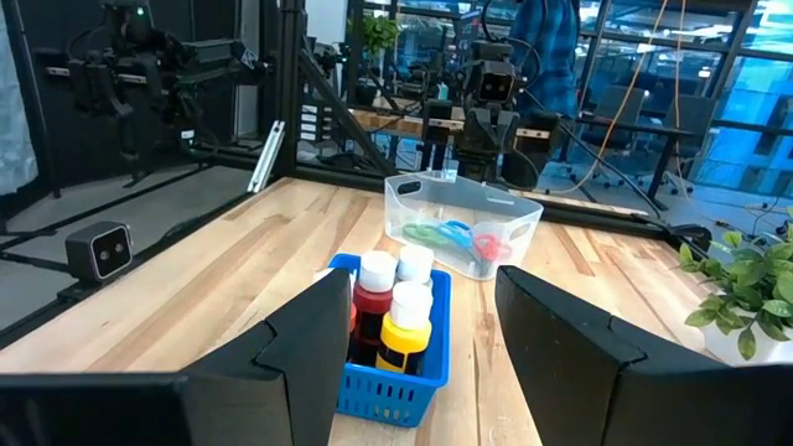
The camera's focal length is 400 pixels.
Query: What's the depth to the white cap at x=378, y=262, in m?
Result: 0.301 m.
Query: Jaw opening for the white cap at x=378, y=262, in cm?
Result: 2.6 cm.
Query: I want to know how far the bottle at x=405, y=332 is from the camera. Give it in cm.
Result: 26.5 cm.
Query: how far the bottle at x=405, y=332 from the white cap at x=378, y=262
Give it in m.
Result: 0.059 m.
